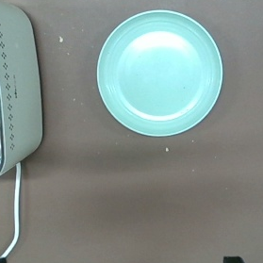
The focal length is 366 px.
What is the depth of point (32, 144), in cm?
56.8
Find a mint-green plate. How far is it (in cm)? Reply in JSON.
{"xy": [158, 73], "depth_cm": 59.4}
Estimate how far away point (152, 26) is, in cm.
57.4
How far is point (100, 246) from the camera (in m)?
0.665
